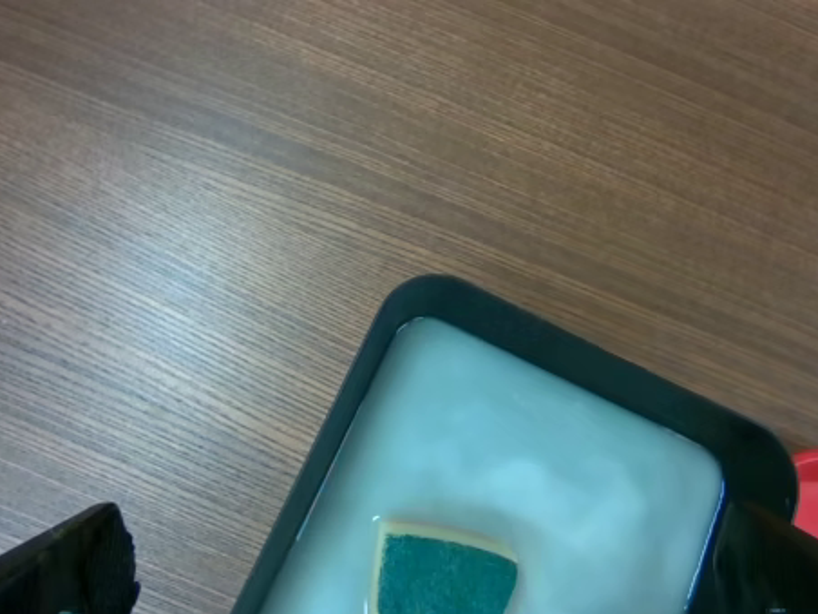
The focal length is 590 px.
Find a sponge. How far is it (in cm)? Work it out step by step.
Position in the image: (444, 569)
Edge pixels: (373, 584), (507, 603)
Span in pixels = √((507 − 373)² + (603 − 584)²) = 135 px
Real span ≈ 5.2 cm
Depth = focal length × real span ÷ span in pixels = 590 × 5.2 ÷ 135 = 22.7 cm
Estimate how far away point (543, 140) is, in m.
0.313
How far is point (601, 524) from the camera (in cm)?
26.3
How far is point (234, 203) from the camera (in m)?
0.285
